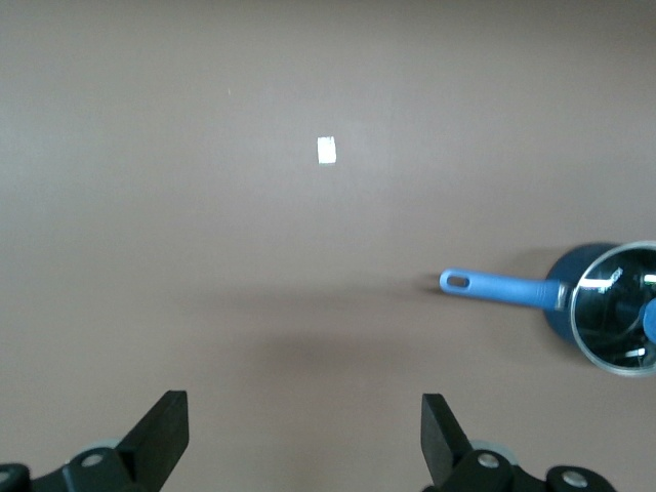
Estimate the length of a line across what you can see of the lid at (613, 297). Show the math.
Real size ≈ 15.9 cm
Endpoints: (613, 249), (613, 371)
Apparent size = 371 - 249 = 122 px
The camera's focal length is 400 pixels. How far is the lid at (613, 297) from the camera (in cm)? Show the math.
Depth = focal length * real size / apparent size = 400 * 15.9 / 122 = 52.1 cm
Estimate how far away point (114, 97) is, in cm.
55.0
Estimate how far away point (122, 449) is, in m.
0.116
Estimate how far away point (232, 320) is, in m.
0.586
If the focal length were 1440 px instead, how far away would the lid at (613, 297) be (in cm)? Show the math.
Depth = focal length * real size / apparent size = 1440 * 15.9 / 122 = 187.7 cm
